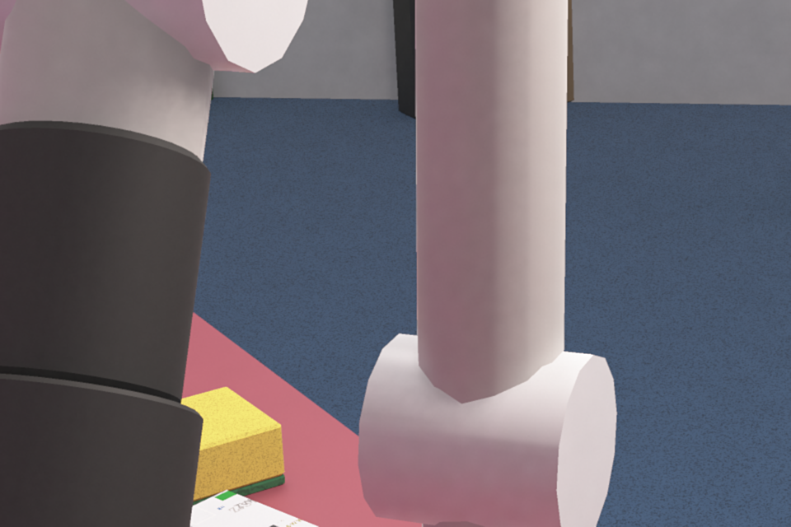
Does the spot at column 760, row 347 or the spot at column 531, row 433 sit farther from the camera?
The spot at column 760, row 347.
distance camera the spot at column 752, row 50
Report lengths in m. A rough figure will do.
4.2 m.
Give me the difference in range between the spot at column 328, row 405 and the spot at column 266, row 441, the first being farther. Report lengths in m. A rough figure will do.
1.6 m.
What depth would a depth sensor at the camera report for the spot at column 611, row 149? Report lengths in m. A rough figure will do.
4.0 m.
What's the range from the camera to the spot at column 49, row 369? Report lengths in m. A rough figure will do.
0.6 m.
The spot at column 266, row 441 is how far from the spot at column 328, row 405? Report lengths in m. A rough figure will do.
1.6 m.
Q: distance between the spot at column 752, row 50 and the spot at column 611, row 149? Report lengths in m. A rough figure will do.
0.4 m.
